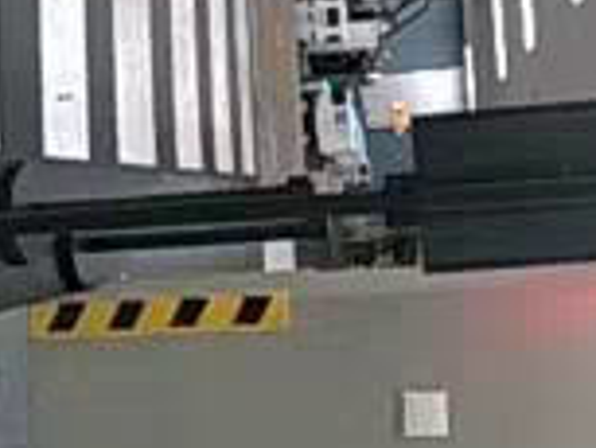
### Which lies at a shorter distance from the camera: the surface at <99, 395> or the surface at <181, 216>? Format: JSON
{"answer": "surface at <181, 216>"}

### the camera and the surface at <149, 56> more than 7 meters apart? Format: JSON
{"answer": false}

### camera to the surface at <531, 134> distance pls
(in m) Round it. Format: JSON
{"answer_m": 1.8}

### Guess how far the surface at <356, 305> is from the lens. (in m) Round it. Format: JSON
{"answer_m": 2.5}

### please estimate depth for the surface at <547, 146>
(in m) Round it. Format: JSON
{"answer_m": 1.7}

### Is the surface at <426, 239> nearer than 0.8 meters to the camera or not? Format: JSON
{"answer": false}

